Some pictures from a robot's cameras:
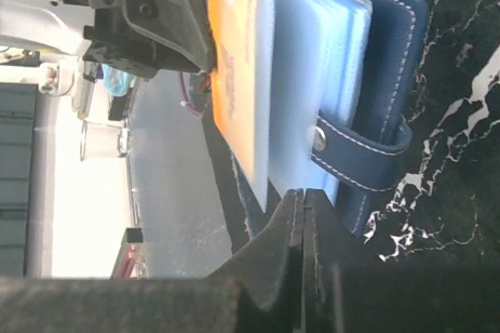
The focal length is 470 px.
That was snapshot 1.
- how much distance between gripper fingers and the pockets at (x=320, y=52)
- 4.6 centimetres
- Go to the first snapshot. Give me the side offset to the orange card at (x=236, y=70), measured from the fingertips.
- Left by 2.1 centimetres
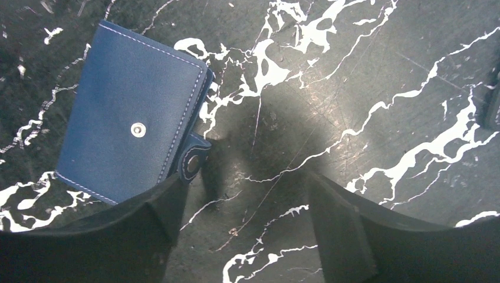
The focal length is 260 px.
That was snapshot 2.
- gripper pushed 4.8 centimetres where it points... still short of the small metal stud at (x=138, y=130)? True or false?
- False
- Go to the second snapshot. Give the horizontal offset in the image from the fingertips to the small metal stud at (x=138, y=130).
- Left by 5.9 centimetres
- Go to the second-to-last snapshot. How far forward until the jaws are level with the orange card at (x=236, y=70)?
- 6.0 centimetres
